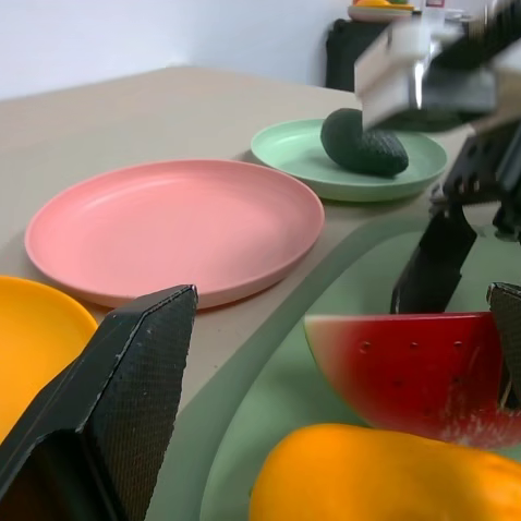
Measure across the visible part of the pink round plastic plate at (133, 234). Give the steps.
Physical size ≈ 18.8 cm
Edge pixels: (26, 234), (318, 234)
Size in pixels = 318 - 26 = 292 px
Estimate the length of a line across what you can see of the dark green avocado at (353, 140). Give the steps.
Physical size ≈ 8.6 cm
Edge pixels: (325, 121), (400, 172)
Size in pixels = sqrt((400 - 325)^2 + (172 - 121)^2) = 91 px
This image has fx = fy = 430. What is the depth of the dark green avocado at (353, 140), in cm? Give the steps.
Distance = focal length * physical size / size in pixels = 430 * 8.6 / 91 = 40.6 cm
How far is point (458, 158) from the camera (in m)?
0.186
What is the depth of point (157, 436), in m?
0.076
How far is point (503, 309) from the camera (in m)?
0.097
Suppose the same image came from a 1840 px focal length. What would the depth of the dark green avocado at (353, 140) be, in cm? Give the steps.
Distance = focal length * physical size / size in pixels = 1840 * 8.6 / 91 = 173.9 cm
